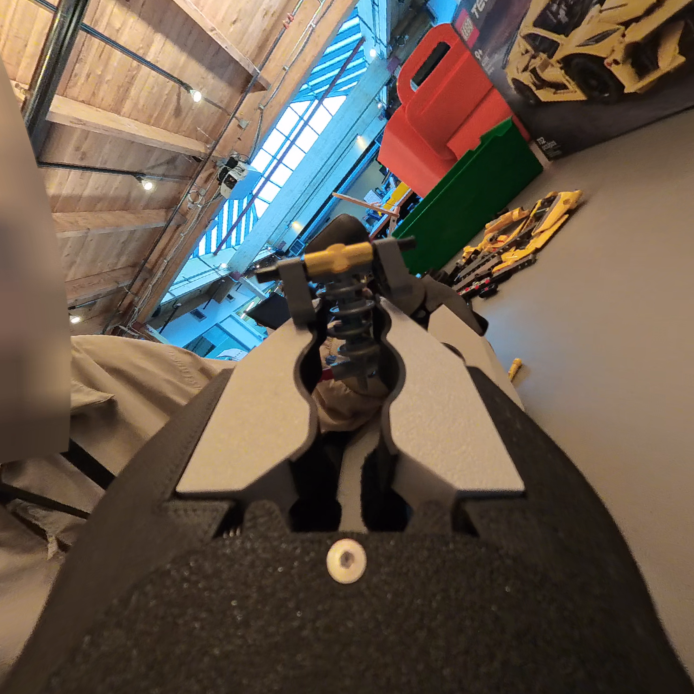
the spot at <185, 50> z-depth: 334.3 cm
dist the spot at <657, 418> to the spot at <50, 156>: 450.5 cm
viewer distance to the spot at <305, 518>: 32.5 cm
